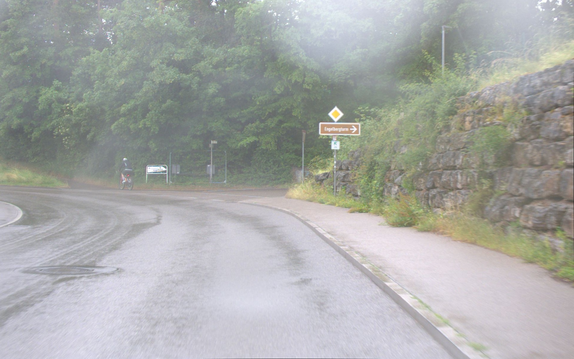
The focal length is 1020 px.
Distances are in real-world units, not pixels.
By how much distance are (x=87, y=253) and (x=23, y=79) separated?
5390cm

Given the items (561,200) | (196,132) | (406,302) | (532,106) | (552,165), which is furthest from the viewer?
(196,132)

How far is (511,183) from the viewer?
58.5 feet

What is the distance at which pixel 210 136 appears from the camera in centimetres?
5747

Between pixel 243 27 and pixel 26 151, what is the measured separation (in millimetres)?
21143

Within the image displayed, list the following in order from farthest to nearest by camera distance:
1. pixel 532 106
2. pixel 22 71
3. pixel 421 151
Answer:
pixel 22 71 > pixel 421 151 > pixel 532 106

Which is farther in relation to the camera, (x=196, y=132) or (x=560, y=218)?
(x=196, y=132)

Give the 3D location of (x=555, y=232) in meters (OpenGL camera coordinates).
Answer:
(4.05, -0.84, -15.36)

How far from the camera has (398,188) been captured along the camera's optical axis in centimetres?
2950

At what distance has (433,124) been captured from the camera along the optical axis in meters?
27.2

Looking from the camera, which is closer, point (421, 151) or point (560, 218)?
point (560, 218)

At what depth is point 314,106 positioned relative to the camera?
183 feet

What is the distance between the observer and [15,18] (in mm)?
71837

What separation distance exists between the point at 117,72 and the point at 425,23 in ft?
60.1

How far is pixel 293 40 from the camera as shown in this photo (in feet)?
176

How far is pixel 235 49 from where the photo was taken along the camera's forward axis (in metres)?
56.6

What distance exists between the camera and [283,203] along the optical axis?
38.7m

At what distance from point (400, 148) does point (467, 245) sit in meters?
13.8

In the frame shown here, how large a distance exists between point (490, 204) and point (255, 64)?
127ft

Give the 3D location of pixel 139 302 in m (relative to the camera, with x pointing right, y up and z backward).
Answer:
(-1.64, -1.42, -11.53)

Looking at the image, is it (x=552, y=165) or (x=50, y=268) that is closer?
(x=50, y=268)

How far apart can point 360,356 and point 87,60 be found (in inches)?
2549

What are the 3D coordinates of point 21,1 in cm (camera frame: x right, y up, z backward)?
(-1760, 1155, -6853)
